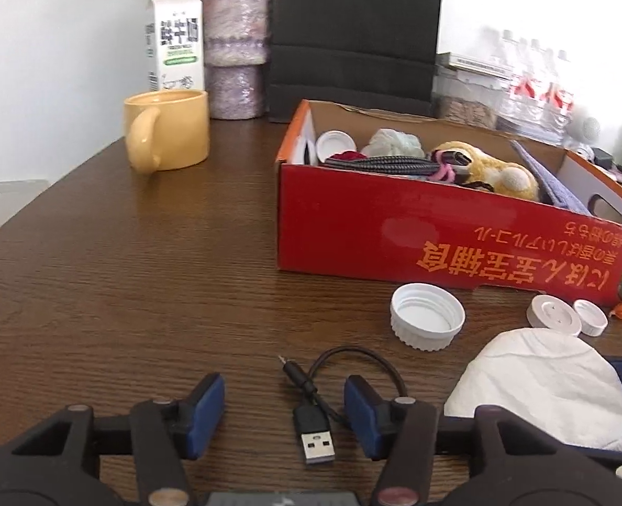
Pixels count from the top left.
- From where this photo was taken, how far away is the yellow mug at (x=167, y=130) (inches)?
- 14.5 inches
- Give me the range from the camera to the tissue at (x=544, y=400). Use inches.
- 5.9 inches
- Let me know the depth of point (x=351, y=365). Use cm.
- 18.5 centimetres
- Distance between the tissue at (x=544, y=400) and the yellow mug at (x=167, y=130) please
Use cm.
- 38.9 centimetres
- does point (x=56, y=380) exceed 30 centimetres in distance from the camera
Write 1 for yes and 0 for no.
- 0
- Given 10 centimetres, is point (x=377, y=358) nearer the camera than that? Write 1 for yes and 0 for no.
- 0
